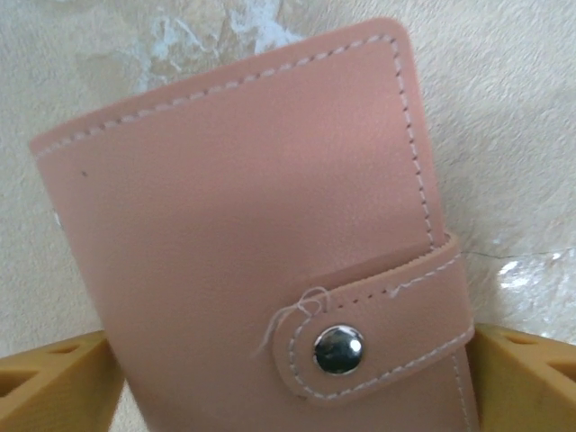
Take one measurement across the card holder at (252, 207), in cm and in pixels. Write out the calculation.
Real size: about 7.3 cm
Edges: (104, 325), (442, 219)
Size in pixels = sqrt((442 - 104)^2 + (325 - 219)^2) = 354 px
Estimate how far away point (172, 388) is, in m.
0.07
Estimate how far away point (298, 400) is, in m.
0.07
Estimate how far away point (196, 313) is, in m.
0.07
